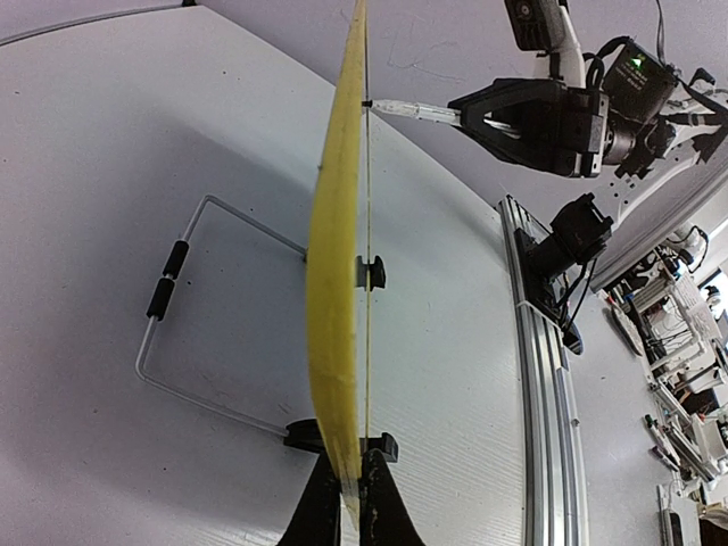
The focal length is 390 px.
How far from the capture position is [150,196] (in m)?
0.27

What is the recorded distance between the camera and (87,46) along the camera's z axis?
1.105ft

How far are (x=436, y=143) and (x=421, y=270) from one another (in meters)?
0.36

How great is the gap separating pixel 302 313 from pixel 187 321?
90 millimetres

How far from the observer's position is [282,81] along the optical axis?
0.53 m

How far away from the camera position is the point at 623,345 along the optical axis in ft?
2.37

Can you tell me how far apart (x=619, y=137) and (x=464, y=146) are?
425mm

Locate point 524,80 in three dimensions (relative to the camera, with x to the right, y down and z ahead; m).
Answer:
(0.118, -0.128, 0.229)

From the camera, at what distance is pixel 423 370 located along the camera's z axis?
32.6 centimetres

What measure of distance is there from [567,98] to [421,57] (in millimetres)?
451

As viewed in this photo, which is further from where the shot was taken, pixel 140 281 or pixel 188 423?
pixel 140 281

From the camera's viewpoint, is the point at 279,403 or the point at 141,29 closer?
the point at 279,403

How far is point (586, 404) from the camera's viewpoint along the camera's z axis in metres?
0.46

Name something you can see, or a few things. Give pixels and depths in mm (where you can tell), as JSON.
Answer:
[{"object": "wire stand", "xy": [162, 298]}, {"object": "white marker", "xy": [410, 110], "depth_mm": 211}]

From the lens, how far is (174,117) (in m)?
0.34

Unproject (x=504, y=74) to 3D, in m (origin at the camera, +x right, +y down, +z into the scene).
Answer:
(0.262, -0.334, 0.586)

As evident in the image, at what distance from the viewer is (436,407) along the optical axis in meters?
0.31

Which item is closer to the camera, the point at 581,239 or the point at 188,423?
the point at 188,423
